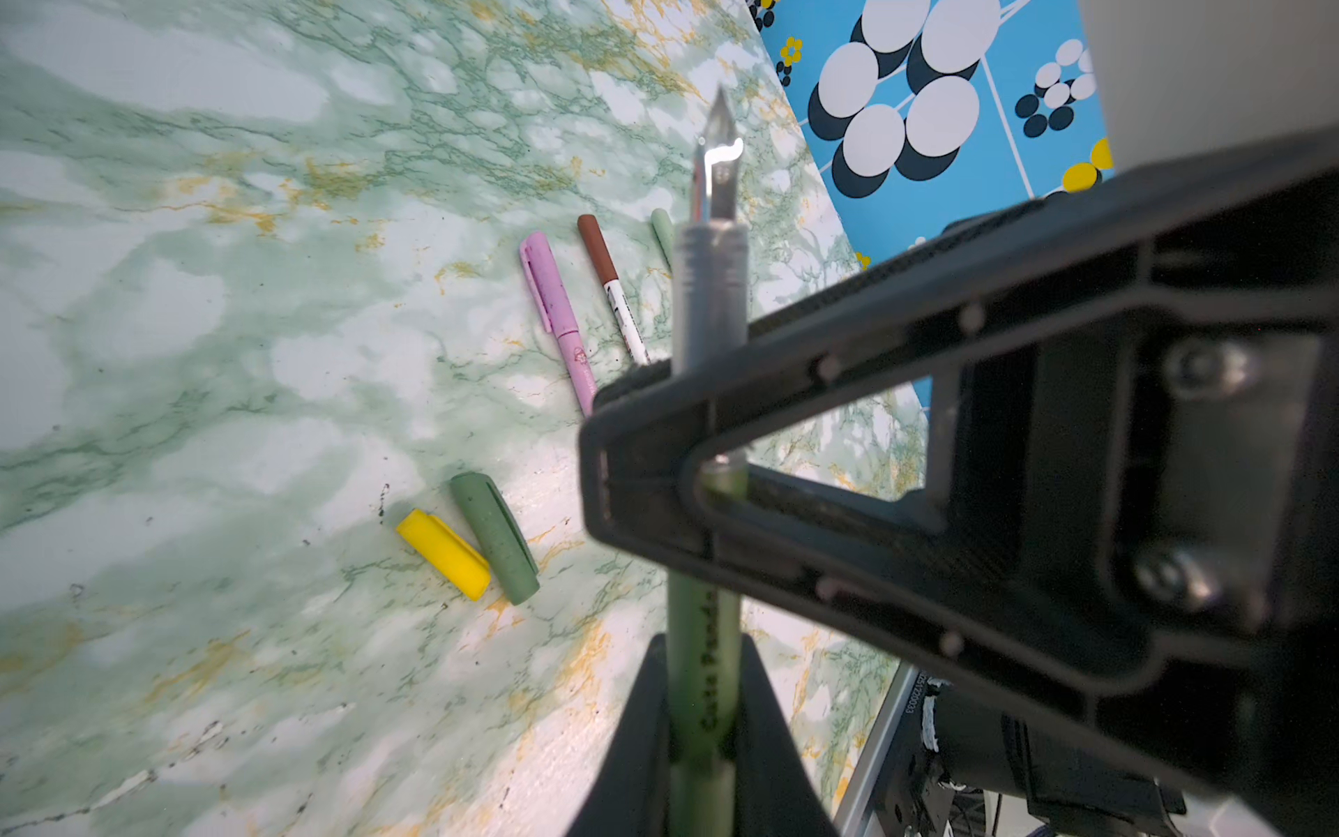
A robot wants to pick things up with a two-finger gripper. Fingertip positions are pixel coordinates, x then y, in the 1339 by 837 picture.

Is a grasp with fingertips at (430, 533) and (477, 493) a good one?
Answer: No

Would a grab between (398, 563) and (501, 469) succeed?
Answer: Yes

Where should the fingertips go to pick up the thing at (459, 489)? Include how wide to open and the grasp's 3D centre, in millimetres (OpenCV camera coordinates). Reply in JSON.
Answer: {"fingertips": [[420, 606], [530, 497]], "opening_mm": 59, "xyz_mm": [-94, 64, 202]}

